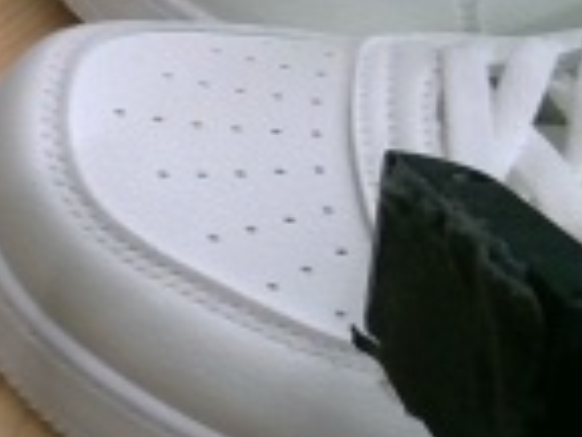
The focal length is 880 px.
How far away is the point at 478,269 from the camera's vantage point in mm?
90

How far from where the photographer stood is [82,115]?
15.7 centimetres

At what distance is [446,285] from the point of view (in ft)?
0.312

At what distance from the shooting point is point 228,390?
0.156 meters

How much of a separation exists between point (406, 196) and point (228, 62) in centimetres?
7.9

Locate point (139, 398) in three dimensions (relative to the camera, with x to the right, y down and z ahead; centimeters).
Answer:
(-2.8, 3.3, 16.0)

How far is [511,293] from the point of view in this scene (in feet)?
0.275

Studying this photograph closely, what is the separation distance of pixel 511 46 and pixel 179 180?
0.072 m

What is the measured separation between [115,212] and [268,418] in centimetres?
4.5

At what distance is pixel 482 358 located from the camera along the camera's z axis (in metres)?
0.088

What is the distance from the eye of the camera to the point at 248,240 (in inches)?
6.18

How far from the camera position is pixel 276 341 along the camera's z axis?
15.5cm

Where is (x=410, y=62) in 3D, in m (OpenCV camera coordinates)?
(0.022, -0.030, 0.178)

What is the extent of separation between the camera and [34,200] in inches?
6.03

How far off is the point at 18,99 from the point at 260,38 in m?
0.052

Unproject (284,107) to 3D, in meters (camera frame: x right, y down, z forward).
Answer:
(-0.002, -0.021, 0.170)

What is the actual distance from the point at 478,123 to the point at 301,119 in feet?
0.104
